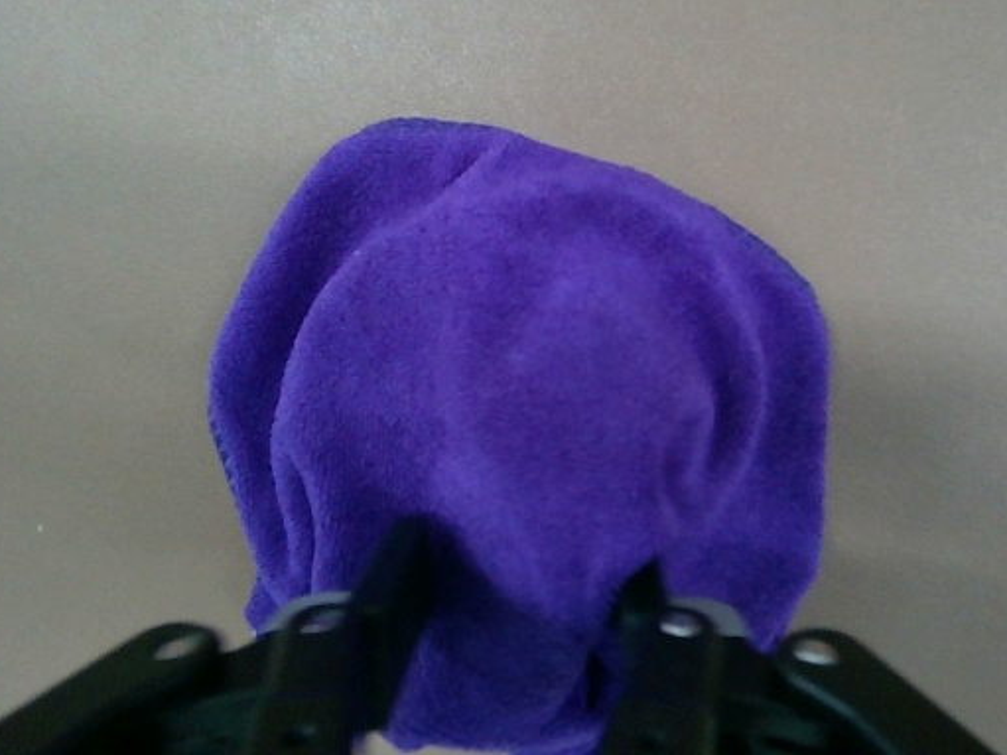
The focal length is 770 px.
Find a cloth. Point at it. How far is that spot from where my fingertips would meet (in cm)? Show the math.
Where the fingertips would meet: at (526, 562), depth: about 16.4 cm
Cloth: at (489, 332), depth: about 14.4 cm
Forward = object depth - fingertip depth = 14.4 - 16.4 = -2.0 cm
Right of the fingertips: about -0.6 cm
Down from the fingertips: about -5.1 cm
Total distance = sqrt(forward^2 + right^2 + down^2) = sqrt((-2.0)^2 + (-0.6)^2 + (-5.1)^2) = 5.5 cm
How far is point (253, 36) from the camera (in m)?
0.18
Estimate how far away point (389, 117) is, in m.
0.18
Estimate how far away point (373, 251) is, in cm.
15.7
